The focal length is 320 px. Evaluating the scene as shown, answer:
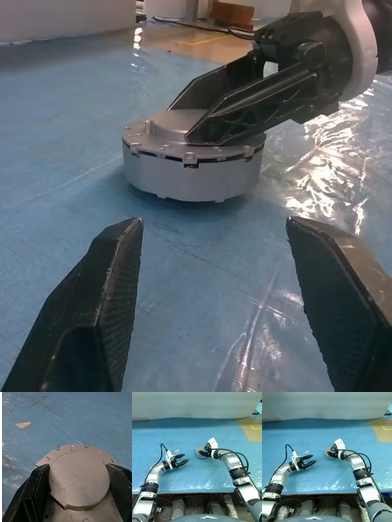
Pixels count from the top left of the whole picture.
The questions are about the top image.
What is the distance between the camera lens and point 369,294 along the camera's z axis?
0.065m

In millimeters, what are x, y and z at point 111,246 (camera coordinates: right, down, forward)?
(-21, 13, 79)

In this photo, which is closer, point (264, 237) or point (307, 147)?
point (264, 237)

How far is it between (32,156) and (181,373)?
19.4cm

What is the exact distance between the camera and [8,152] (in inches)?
9.35

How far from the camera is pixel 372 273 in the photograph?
0.070 m

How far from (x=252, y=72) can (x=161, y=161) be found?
0.332 feet

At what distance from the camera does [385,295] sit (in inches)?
2.58

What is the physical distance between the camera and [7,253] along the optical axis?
0.155m

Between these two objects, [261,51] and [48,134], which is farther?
[48,134]

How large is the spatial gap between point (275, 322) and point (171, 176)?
9.0 cm

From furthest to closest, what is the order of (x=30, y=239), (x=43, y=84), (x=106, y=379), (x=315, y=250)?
(x=43, y=84) > (x=30, y=239) > (x=315, y=250) > (x=106, y=379)

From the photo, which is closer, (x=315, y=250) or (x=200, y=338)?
(x=315, y=250)

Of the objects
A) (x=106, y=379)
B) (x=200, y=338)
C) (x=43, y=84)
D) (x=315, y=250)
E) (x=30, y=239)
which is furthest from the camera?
(x=43, y=84)

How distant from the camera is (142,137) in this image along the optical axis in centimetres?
19.3

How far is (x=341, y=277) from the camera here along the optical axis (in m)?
0.073

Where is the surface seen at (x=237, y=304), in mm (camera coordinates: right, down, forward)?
(20, 51, 150)

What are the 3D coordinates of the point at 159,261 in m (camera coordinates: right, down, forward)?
(-0.019, 0.034, 0.165)

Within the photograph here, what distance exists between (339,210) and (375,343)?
17.9 centimetres

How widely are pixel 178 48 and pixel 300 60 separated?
0.561 metres

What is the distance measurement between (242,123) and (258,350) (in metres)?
0.107

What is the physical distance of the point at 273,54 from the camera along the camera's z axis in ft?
0.646

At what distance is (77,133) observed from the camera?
0.280 metres
